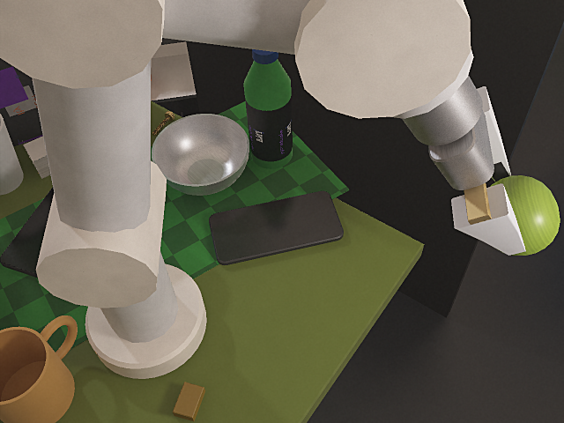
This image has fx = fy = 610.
Roughly how far is the block at x=189, y=401 from the phone at x=274, y=227 in the actual scene? (in centimetres) Answer in a sentence.
It comes to 23.4 centimeters.
depth from camera for the bowl at x=201, y=153
(in centimetres) Tell me briefly.
Close to 84.0 centimeters.
Distance from the bowl at x=201, y=153 to the point at x=28, y=366? (in centimetres) Tell me briefly.
Roughly 34.4 centimeters in a straight line.
Depth reading at the mug at x=27, y=368? (in centimetres) Tell me briefly.
66.2 centimeters.
Is the block at x=189, y=401 further back in the scene than the point at x=238, y=234?
no
Are the camera and the phone at x=274, y=227 more than 30 centimeters apart?
yes
